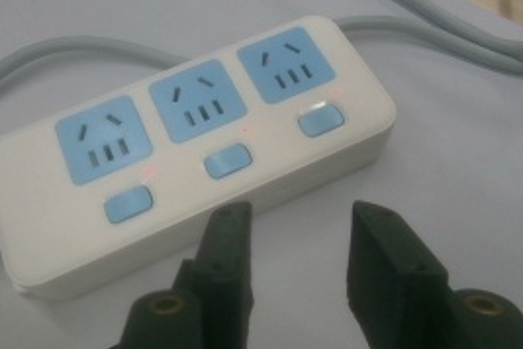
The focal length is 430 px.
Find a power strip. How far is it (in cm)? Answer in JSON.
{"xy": [247, 124], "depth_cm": 17.8}
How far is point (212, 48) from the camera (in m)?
0.23
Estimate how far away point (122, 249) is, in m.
0.16
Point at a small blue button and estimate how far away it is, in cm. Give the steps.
Location: (130, 202)
Edge pixels: (107, 213), (150, 194)
Apparent size = sqrt((150 - 107)^2 + (213 - 194)^2) = 47 px
Physical size: about 1.8 cm
Depth = focal length * physical size / apparent size = 430 * 1.8 / 47 = 16.5 cm
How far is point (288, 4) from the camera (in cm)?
24.5
